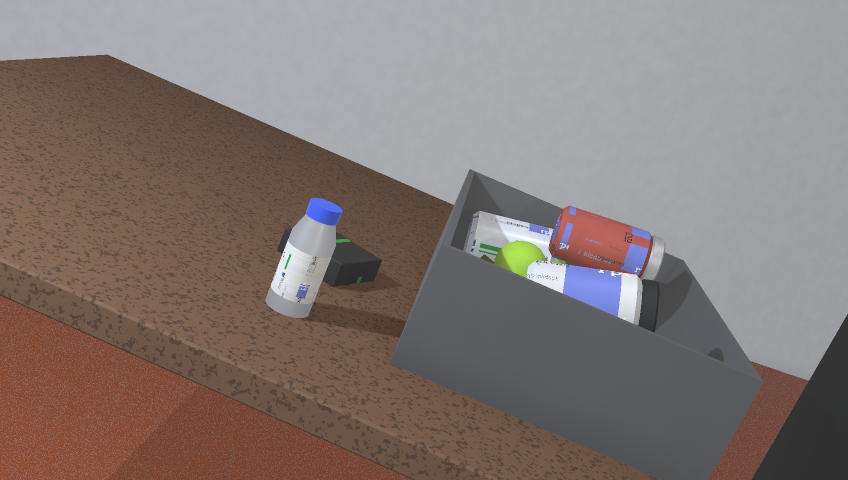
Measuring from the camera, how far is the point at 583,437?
0.795 metres

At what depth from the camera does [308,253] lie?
78.8 centimetres

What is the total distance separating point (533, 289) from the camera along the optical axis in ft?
2.517

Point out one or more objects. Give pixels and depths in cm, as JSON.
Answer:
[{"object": "jar", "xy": [605, 244], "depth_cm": 100.9}]

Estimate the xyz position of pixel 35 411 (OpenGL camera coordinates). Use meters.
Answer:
(-0.916, -0.404, -2.106)

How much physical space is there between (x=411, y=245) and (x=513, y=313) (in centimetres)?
40.8

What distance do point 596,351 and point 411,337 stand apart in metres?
0.162

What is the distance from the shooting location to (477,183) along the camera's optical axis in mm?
1148

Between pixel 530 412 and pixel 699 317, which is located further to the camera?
pixel 699 317

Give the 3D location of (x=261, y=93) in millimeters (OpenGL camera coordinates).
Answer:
(-767, 691, -4212)

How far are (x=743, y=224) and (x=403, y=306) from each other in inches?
168.25

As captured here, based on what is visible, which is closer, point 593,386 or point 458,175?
point 593,386

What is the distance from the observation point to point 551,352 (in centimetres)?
77.9

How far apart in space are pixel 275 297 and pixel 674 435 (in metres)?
0.374

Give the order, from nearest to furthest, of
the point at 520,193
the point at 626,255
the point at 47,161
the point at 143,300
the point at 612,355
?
the point at 143,300
the point at 612,355
the point at 47,161
the point at 626,255
the point at 520,193

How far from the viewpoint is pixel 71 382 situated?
227.3cm

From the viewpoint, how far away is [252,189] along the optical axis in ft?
3.672

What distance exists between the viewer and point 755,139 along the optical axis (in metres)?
4.679
